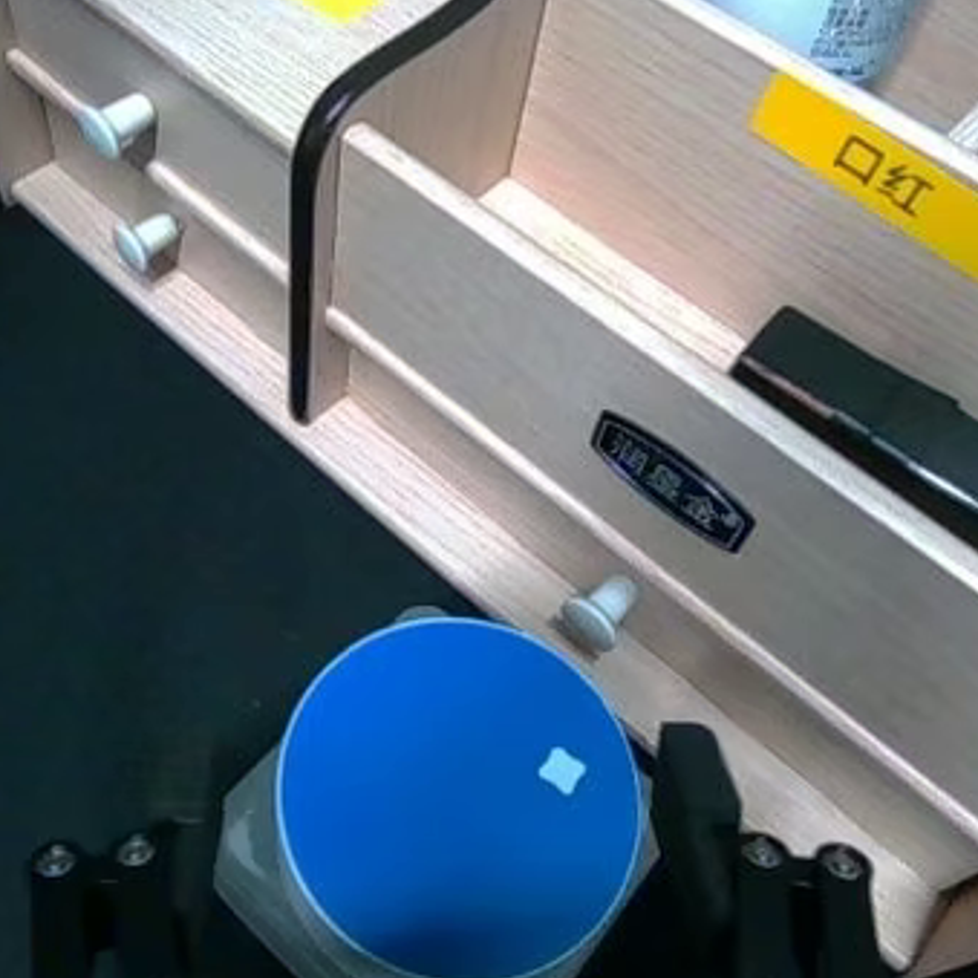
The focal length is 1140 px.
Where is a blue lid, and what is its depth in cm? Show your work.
Pixel: (457, 800)
Edge pixels: (278, 802), (639, 802)
Size in pixels = 639 − 278 = 361 px
Real size ≈ 5.2 cm
Distance from the camera = focal length × real size ÷ size in pixels = 1140 × 5.2 ÷ 361 = 16.4 cm
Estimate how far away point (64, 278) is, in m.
0.288
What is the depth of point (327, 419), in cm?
26.1
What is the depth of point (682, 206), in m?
0.224
